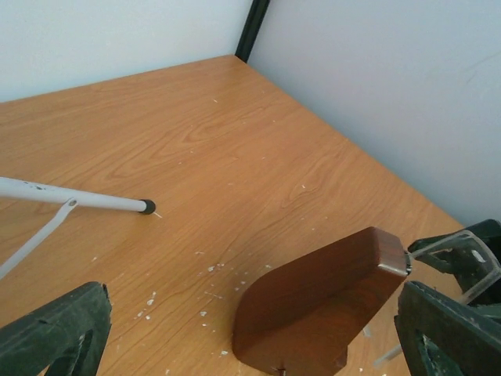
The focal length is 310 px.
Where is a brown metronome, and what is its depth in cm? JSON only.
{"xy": [301, 313], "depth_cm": 24.8}
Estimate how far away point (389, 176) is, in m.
0.67
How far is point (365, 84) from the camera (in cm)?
68.3
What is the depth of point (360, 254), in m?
0.22
